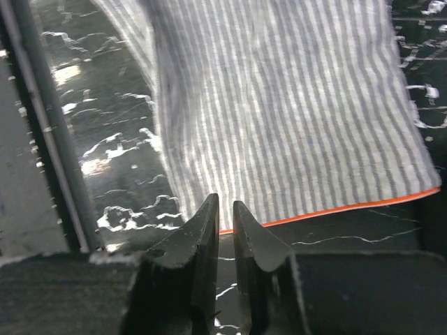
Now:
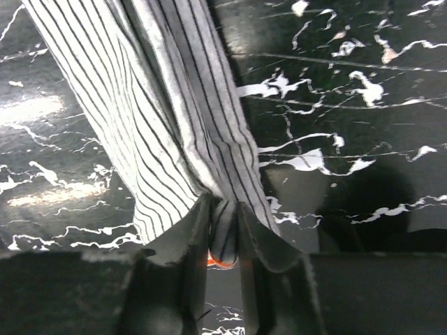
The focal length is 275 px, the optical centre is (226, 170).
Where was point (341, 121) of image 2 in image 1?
[435, 73]
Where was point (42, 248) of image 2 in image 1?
[130, 221]
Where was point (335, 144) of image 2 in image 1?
[428, 95]
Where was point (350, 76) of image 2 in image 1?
[441, 29]
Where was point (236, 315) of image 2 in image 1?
hidden
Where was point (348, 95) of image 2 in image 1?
[439, 47]
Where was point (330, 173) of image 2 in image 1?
[424, 126]
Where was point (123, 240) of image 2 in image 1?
hidden
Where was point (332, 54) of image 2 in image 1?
[423, 12]
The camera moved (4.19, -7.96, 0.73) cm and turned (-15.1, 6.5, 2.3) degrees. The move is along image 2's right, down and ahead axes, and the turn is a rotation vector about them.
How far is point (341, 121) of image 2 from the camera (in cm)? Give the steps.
In image 1: (435, 73)
Lens distortion: small
Corrected for the turn = (435, 73) rotated by (15.1, -6.5, -2.3) degrees = (408, -15)
Parallax in y = -15 − 121 = -136 px
Pixels from centre = -15 − 170 = -185 px
Depth = (focal length × move down − pixels from centre × move ahead) ÷ parallax = (275 × (-7.96) − (-185) × 0.73) ÷ (-136) = (-2189 − (-135.05)) ÷ (-136) = -2053.95 ÷ (-136) = 15.1 cm
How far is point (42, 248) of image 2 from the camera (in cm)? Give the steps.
In image 1: (130, 221)
Lens distortion: small
Corrected for the turn = (130, 221) rotated by (15.1, -6.5, -2.3) degrees = (96, 153)
Parallax in y = 153 − 248 = -95 px
Pixels from centre = 153 − 170 = -17 px
Depth = (focal length × move down − pixels from centre × move ahead) ÷ parallax = (275 × (-7.96) − (-17) × 0.73) ÷ (-95) = (-2189 − (-12.41)) ÷ (-95) = -2176.59 ÷ (-95) = 22.9 cm
